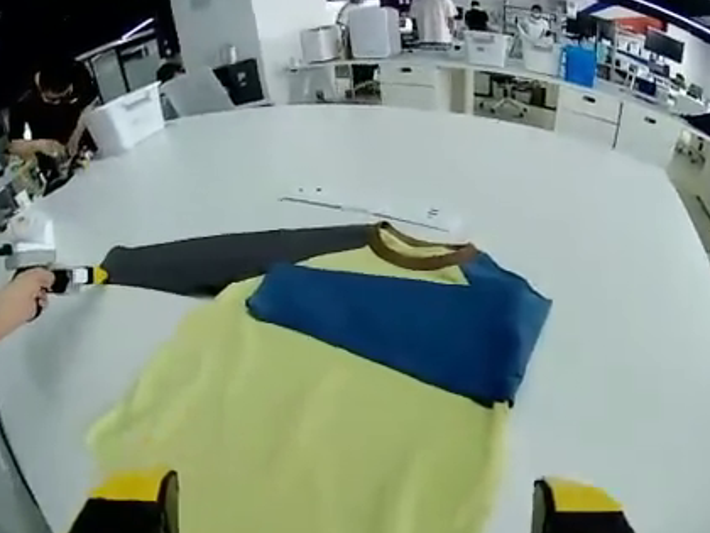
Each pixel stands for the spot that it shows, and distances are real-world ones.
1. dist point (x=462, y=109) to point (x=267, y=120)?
216.1 cm.
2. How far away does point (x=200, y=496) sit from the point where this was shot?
22.2 cm.
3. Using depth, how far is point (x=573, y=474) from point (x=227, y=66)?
291.6 cm.
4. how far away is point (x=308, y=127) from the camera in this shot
92.0 cm.
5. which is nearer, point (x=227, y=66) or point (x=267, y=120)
Point (x=267, y=120).
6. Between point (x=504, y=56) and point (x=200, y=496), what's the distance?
241.3 cm.
